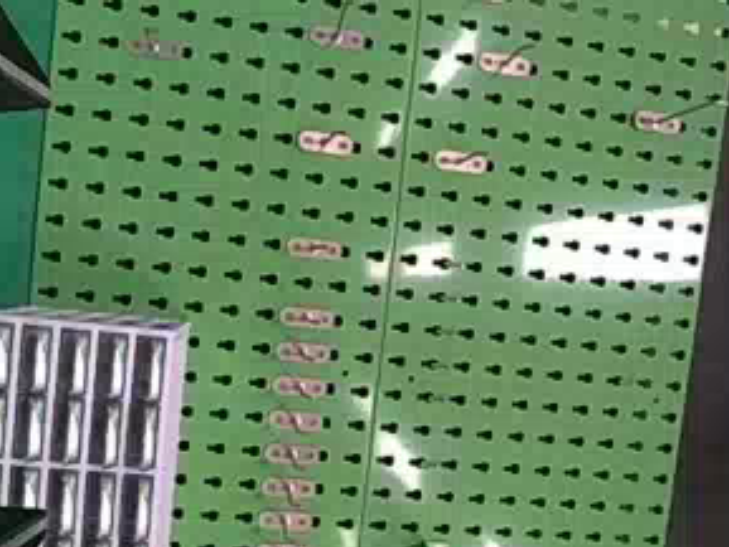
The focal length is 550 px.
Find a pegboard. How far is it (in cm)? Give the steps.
Pixel: (498, 283)
Edges: (39, 301), (694, 301)
Span in the image = 694 - 39 = 655 px
Physical span ~ 97.4 cm
Distance = focal length * physical span / span in the image = 550 * 97.4 / 655 = 81.8 cm
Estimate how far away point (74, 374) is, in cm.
60.2
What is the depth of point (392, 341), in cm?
79.5
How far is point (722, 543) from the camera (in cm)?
95.0
